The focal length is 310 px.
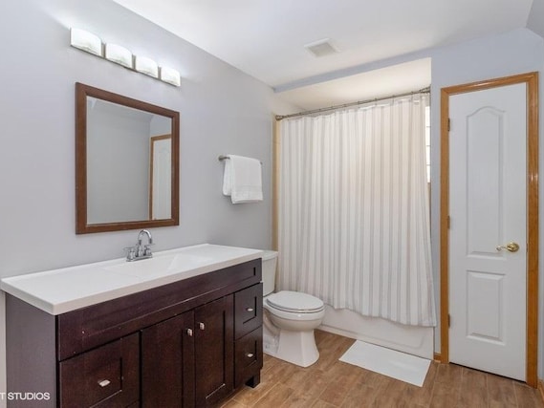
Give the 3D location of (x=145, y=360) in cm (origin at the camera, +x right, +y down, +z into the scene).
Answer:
(-55, 68, 135)

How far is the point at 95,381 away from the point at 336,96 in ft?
9.89

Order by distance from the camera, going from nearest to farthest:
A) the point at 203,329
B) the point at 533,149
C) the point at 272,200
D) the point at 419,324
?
the point at 203,329 → the point at 533,149 → the point at 419,324 → the point at 272,200

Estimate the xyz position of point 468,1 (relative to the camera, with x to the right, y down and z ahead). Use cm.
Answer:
(111, -114, 174)

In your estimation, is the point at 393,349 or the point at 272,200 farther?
the point at 272,200

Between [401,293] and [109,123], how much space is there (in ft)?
7.66

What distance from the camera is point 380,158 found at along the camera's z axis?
250 cm

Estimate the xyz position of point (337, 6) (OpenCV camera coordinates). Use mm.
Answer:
(378, -1135, 1778)

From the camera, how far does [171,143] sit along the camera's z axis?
207 cm

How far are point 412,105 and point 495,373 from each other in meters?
1.97

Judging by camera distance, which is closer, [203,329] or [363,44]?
[203,329]

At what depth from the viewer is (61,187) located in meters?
1.54

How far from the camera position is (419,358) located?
2.35 meters

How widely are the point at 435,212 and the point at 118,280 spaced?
212cm

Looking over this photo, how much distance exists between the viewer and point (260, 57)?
2434 mm

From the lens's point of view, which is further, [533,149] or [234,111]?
[234,111]

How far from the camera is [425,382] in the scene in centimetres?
205

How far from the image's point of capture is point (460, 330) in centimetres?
222

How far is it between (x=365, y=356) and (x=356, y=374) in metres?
0.27

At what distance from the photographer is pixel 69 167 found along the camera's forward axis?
1565mm

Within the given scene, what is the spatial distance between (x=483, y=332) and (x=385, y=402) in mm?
884

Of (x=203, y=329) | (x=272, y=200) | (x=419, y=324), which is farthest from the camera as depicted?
(x=272, y=200)

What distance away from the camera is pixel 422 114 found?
91.0 inches
